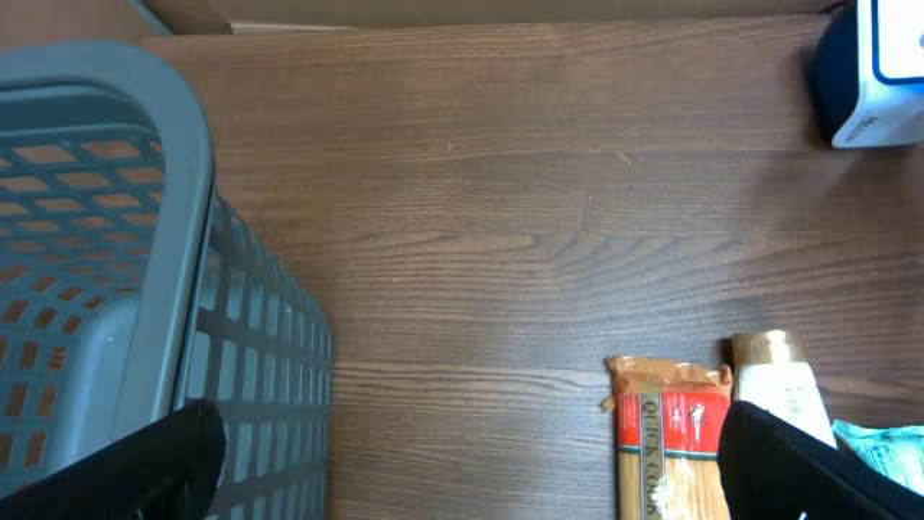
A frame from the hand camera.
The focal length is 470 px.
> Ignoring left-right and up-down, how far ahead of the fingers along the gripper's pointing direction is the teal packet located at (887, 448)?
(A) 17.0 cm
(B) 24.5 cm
(A) 17.0 cm
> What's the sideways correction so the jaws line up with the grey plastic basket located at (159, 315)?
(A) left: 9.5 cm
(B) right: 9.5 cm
(A) left: 9.5 cm
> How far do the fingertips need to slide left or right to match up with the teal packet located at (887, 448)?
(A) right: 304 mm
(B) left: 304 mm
(A) right: 304 mm
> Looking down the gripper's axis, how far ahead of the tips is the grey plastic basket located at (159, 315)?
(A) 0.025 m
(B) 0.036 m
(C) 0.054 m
(C) 0.054 m
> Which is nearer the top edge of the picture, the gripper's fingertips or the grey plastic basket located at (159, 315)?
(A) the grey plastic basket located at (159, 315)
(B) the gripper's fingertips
(A) the grey plastic basket located at (159, 315)
